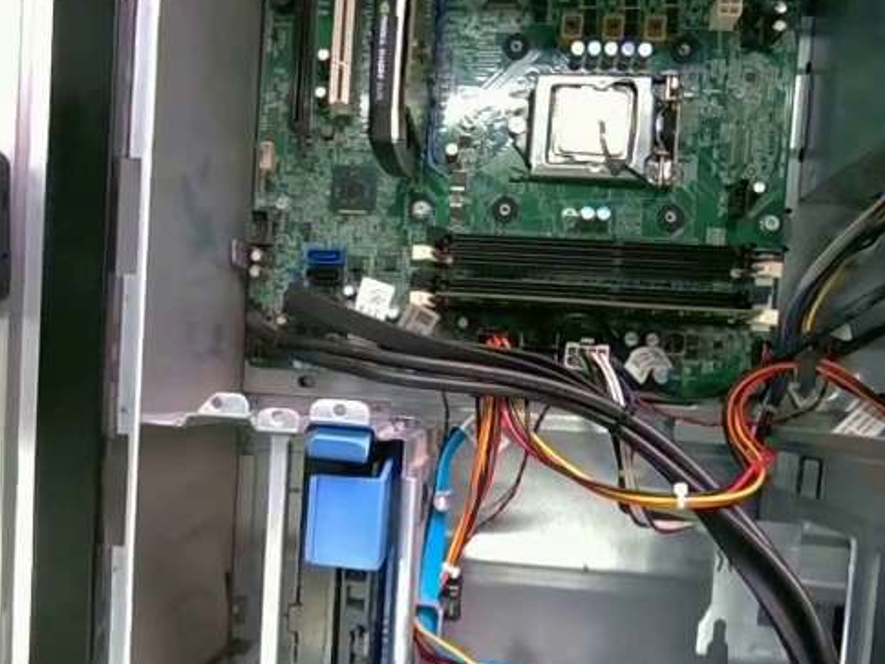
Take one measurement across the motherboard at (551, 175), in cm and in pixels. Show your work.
Actual size: about 24.1 cm
Opposite edges: (258, 149), (784, 197)
Size in pixels = sqrt((784 - 258)^2 + (197 - 149)^2) = 528 px
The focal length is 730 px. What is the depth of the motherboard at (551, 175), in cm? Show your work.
Distance = focal length * actual size / size in pixels = 730 * 24.1 / 528 = 33.3 cm
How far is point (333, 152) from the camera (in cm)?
34.0
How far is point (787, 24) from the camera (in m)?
0.316
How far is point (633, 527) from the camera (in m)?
0.350
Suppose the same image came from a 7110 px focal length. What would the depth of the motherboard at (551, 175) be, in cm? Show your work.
Distance = focal length * actual size / size in pixels = 7110 * 24.1 / 528 = 324.5 cm
